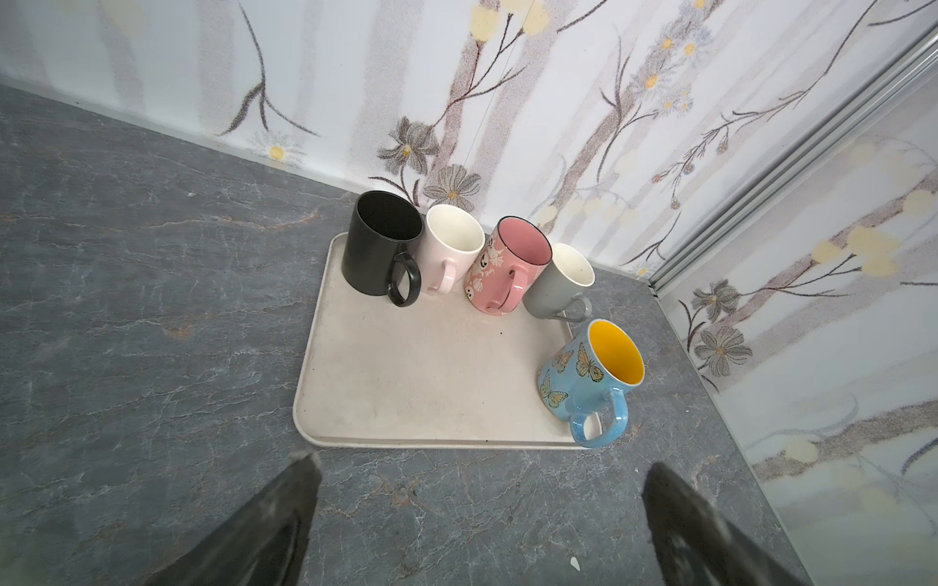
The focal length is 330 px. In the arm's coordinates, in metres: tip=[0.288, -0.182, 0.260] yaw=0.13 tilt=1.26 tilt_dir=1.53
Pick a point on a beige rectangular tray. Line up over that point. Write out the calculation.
Beige rectangular tray: at (421, 375)
Going straight down, the gripper lands at: (330, 568)
Error right in the image ≈ 0.055 m
Error up in the image ≈ 0.169 m
Image right, in the arm's axes = (cos(yaw), sin(yaw)) = (cos(0.13), sin(0.13)) = (0.992, 0.130)
Image up, in the arm's axes = (-sin(yaw), cos(yaw)) = (-0.130, 0.992)
Move = error right × image right + error up × image up = 0.055 × (0.992, 0.130) + 0.169 × (-0.130, 0.992) = (0.033, 0.175) m
Goal = tip + move = (0.288, -0.182) + (0.033, 0.175) = (0.321, -0.007) m
Distance to move = √(0.033² + 0.175²) = 0.178 m
Already lined up (within 0.02 m)? 0.178 ≥ 0.02, so no
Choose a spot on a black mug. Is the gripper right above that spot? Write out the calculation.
Black mug: at (373, 273)
Going straight down, the gripper lands at: (330, 568)
Error right in the image ≈ -0.031 m (measured parallel to the ground, though from here the point appears right of the landing spot)
Error up in the image ≈ 0.256 m
Image right, in the arm's axes = (cos(yaw), sin(yaw)) = (cos(0.13), sin(0.13)) = (0.992, 0.130)
Image up, in the arm's axes = (-sin(yaw), cos(yaw)) = (-0.130, 0.992)
Move = error right × image right + error up × image up = -0.031 × (0.992, 0.130) + 0.256 × (-0.130, 0.992) = (-0.064, 0.250) m
Goal = tip + move = (0.288, -0.182) + (-0.064, 0.250) = (0.224, 0.068) m
Distance to move = √((-0.064)² + 0.250²) = 0.258 m
Lined up (within 0.02 m)? 0.258 ≥ 0.02, so no
